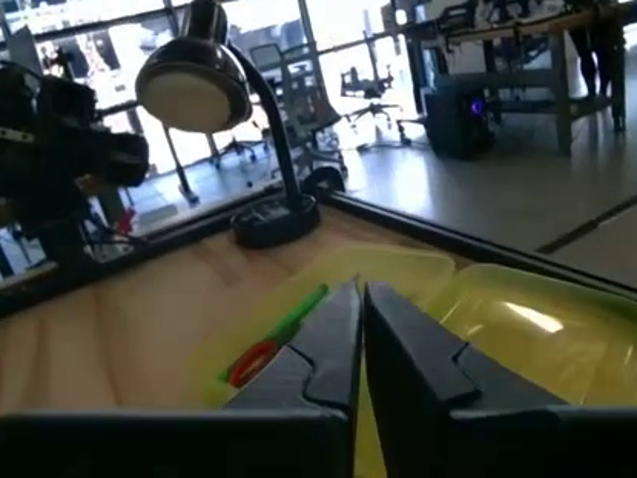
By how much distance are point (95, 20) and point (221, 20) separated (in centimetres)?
517.6

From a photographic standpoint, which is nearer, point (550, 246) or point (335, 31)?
point (550, 246)

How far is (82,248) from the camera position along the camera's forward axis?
0.700 m

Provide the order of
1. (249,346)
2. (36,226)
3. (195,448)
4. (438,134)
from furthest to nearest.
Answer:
1. (438,134)
2. (36,226)
3. (249,346)
4. (195,448)

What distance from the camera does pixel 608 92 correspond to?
133.97 inches

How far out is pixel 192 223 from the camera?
0.803m

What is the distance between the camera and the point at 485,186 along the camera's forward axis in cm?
312.5

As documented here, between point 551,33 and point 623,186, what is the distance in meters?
1.037

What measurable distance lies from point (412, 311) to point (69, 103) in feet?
1.886

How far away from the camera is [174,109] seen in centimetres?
55.1

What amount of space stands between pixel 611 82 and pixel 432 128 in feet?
4.131

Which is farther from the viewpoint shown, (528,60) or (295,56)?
(295,56)

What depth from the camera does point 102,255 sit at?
722mm

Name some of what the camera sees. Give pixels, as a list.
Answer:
- green pen (293,318)
- red handle (249,363)

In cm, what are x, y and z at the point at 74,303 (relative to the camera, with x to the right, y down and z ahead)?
(-31.6, 8.3, 65.1)

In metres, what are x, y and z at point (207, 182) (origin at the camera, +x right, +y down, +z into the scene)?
(-1.038, -0.538, 4.712)

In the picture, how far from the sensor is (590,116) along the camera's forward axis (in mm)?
3712

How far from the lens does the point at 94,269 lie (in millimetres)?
707
